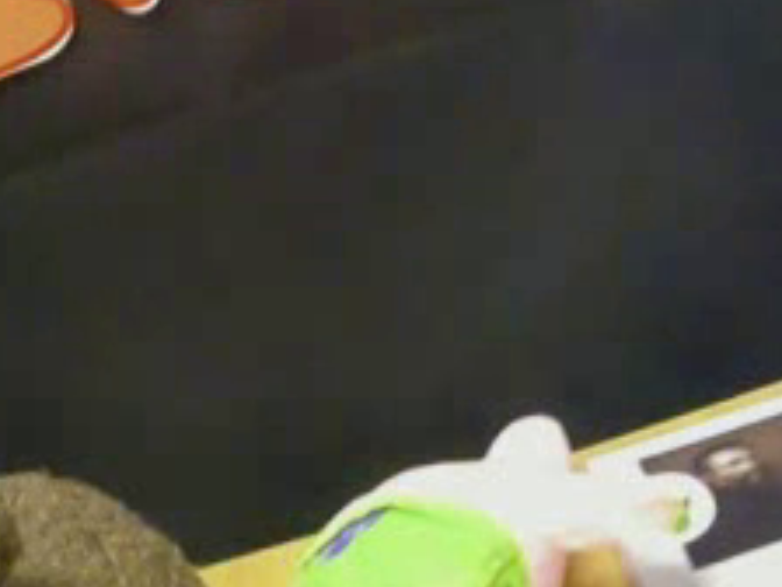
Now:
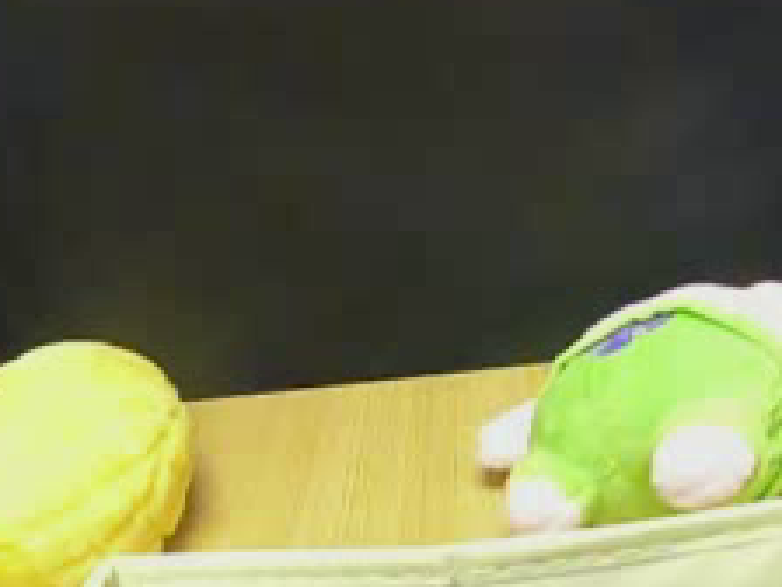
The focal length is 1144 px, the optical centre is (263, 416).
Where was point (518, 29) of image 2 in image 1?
[248, 207]
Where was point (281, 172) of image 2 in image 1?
[65, 381]
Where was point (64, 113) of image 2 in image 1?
out of view
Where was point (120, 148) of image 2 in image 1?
out of view
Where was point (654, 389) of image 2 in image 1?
out of view
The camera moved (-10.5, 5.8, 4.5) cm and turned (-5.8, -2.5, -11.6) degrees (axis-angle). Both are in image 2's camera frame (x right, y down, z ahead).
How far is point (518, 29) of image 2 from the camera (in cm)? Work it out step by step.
Same point in image 1: (248, 207)
Lens distortion: too large to triangulate
Estimated depth ≈ 70.5 cm
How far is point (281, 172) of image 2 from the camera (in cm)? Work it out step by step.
Same point in image 1: (65, 381)
Lens distortion: too large to triangulate
Estimated depth ≈ 78.4 cm
